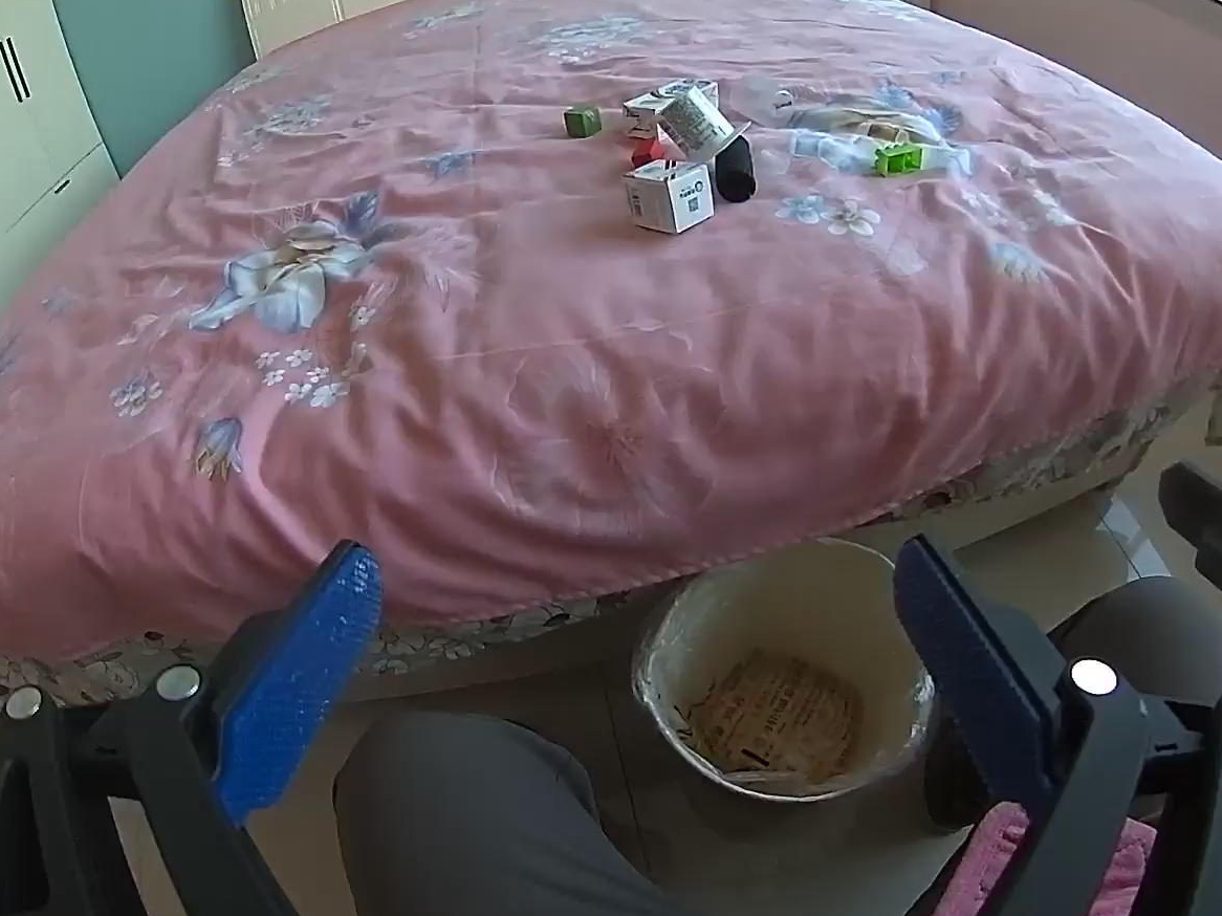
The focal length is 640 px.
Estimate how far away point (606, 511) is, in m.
0.405
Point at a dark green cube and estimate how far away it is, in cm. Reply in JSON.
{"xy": [582, 118], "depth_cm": 68.0}
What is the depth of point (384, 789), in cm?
27.6
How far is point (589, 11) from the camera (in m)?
1.267
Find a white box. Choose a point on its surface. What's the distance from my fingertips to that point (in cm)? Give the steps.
Where the fingertips would meet: at (640, 534), depth ≈ 13.1 cm
White box: at (669, 197), depth ≈ 47.2 cm
Ahead = object depth - fingertip depth = 47.2 - 13.1 = 34.1 cm
Right of the fingertips ≈ 2.1 cm
Down from the fingertips ≈ -16.3 cm
Distance = sqrt(ahead^2 + right^2 + down^2) = sqrt(34.1^2 + 2.1^2 + (-16.3)^2) = 37.9 cm
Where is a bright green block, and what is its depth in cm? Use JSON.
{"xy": [897, 160], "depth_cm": 53.3}
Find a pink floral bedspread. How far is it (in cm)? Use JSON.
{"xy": [529, 351], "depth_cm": 41.4}
